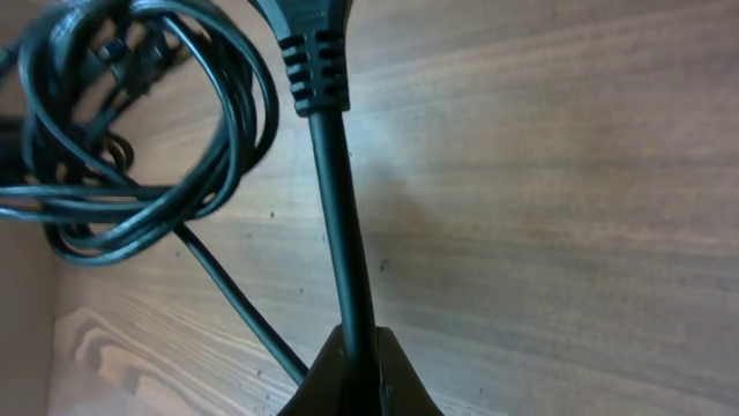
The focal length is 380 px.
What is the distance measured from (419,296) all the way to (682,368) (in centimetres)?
17.2

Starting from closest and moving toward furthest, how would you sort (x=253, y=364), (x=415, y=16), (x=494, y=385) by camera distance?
(x=494, y=385) → (x=415, y=16) → (x=253, y=364)

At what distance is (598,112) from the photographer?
0.251m

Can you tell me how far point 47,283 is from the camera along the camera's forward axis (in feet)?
2.351

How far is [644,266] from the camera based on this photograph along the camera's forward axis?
0.232 meters

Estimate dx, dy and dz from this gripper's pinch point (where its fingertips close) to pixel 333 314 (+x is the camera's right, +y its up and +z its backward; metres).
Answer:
(-0.031, -0.069, -0.267)

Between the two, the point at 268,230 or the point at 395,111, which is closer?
the point at 395,111

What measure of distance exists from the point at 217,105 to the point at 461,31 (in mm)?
324

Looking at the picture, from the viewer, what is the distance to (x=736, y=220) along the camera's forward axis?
21.1 centimetres

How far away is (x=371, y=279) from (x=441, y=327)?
0.247ft

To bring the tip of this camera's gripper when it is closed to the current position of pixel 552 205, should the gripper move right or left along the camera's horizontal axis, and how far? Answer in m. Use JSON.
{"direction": "right", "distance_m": 0.132}

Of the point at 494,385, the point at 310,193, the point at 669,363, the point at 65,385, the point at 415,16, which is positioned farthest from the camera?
the point at 65,385

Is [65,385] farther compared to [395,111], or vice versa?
[65,385]

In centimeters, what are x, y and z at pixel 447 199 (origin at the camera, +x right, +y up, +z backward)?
(6.7, 0.6, -30.6)

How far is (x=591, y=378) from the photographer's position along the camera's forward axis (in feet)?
0.798

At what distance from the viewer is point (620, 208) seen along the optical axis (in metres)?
0.241

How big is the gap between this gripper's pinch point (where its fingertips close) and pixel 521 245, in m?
0.211

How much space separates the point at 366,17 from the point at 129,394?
0.617 meters

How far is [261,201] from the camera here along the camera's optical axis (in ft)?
1.397

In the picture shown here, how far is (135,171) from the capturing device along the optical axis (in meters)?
0.593

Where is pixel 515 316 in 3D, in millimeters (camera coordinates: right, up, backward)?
(109, -79, -271)

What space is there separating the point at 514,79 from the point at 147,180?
53.7 cm

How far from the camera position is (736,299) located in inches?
8.23

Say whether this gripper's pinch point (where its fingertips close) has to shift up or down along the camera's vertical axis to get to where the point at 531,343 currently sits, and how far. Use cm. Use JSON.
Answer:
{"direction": "down", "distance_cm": 6.2}

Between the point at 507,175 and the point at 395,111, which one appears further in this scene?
the point at 395,111

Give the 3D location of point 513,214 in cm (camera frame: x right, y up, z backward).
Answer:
(10.9, -0.5, -27.7)

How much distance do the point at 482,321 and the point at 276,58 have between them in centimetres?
35.1
